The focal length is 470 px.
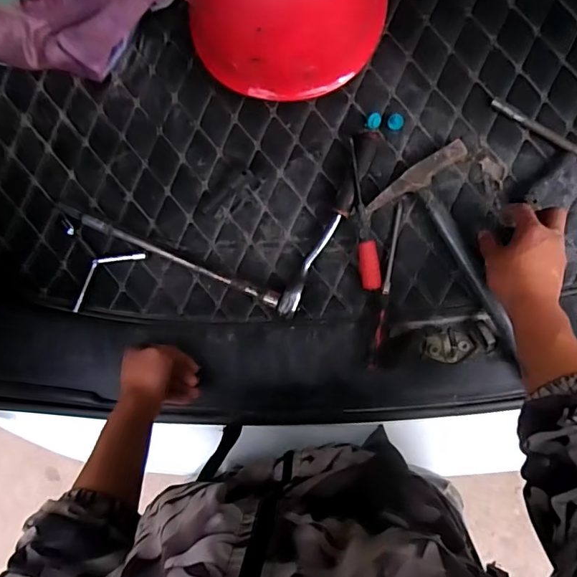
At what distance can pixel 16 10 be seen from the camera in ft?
2.01

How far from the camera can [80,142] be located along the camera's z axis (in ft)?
2.07

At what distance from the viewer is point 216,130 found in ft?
2.06

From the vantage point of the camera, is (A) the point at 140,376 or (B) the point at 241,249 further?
(B) the point at 241,249

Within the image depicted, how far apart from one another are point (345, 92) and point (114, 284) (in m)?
0.38

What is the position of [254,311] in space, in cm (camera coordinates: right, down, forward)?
(-4.4, 3.2, 60.6)

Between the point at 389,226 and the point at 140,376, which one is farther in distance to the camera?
the point at 389,226

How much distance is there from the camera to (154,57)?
0.63 m

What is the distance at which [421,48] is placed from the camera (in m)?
0.60

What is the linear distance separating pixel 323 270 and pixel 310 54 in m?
0.24

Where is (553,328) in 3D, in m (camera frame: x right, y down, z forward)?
(0.238, 0.038, 0.421)

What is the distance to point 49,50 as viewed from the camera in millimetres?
585

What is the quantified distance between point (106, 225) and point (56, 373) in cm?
19.9

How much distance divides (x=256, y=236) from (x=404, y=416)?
298mm

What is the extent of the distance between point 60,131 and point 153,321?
0.876 feet

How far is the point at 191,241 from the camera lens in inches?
24.48

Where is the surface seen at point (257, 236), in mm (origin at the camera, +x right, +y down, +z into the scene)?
(-39, -63, 613)

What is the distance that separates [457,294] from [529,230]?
121mm

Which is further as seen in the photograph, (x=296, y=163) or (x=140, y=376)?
(x=296, y=163)

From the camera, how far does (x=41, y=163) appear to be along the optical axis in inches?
24.76

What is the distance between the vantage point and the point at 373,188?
602 mm
